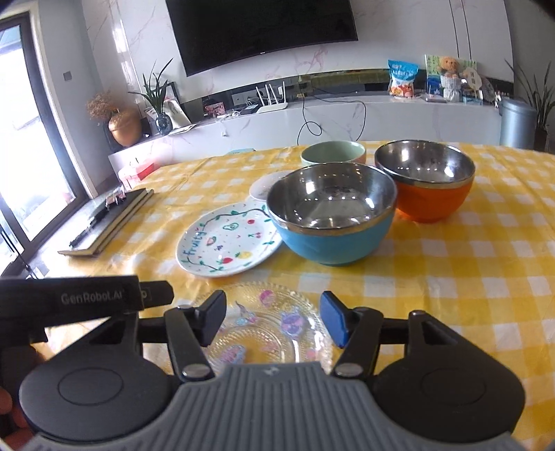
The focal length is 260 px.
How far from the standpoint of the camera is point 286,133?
1502 mm

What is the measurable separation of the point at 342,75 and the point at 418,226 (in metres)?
1.56

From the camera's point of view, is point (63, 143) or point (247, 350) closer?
point (247, 350)

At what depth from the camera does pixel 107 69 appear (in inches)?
66.30

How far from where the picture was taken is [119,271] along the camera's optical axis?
1.073 feet

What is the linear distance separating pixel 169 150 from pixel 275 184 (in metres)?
1.82

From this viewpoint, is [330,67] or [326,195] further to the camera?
[330,67]

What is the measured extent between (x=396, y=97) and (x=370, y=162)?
1250mm

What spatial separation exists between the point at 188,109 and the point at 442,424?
7.247ft

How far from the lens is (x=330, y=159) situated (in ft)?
1.29

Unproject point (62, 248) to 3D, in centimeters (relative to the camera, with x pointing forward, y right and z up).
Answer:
(39.0, -41.7, -2.8)

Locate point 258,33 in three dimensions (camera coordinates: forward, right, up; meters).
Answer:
(1.264, -0.091, 1.248)

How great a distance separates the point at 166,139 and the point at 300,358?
194.7 cm

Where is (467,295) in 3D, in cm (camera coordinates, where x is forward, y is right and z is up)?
(18.2, 17.6, -5.6)

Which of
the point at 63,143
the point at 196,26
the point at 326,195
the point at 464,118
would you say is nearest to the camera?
the point at 326,195

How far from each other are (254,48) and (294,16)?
34.0 cm

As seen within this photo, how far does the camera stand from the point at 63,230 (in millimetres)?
1714

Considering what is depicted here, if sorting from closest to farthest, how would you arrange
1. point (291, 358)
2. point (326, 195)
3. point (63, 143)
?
point (291, 358) → point (326, 195) → point (63, 143)

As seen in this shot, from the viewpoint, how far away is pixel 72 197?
200.2 cm

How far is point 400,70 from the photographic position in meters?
1.23

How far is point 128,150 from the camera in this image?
1.90 meters

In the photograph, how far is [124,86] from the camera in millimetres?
1771
